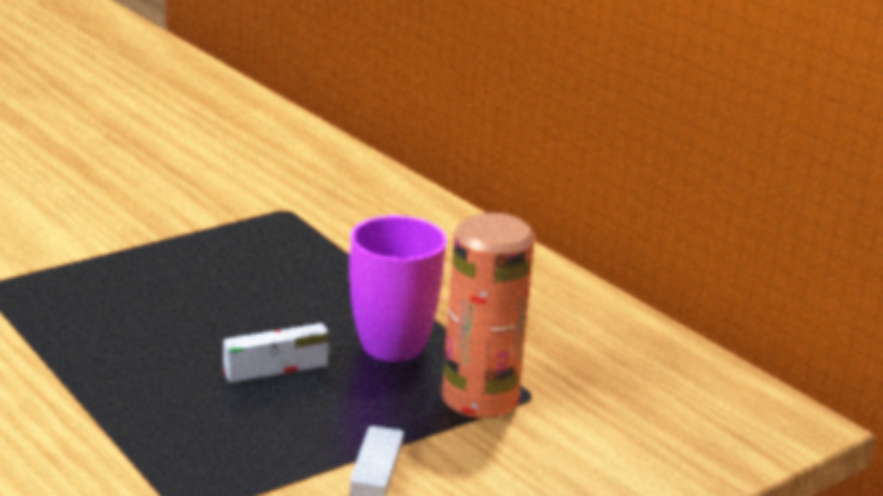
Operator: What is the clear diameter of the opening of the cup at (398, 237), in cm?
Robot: 6cm
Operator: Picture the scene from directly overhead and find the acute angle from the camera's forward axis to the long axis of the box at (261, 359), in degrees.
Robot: 65°
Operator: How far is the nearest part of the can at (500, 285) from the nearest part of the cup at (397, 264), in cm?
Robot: 3cm
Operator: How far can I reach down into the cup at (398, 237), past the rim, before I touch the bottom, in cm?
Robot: 8cm
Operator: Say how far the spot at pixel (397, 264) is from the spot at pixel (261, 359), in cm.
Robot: 12cm
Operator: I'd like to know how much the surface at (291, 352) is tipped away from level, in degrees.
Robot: 90°
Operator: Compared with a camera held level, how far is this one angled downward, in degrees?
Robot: 27°
